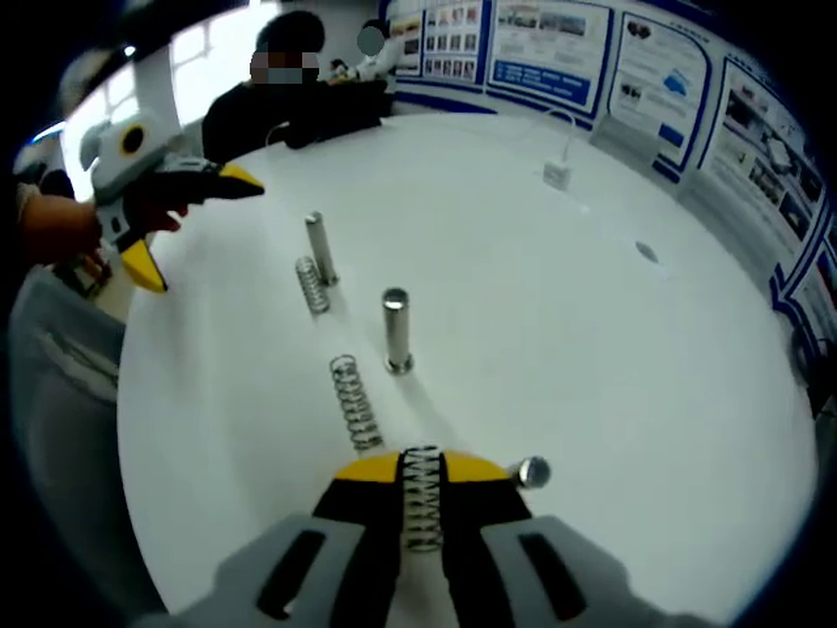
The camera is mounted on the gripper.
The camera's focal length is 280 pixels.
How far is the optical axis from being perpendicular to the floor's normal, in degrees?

51

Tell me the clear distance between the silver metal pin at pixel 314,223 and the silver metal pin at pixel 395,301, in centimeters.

7.7

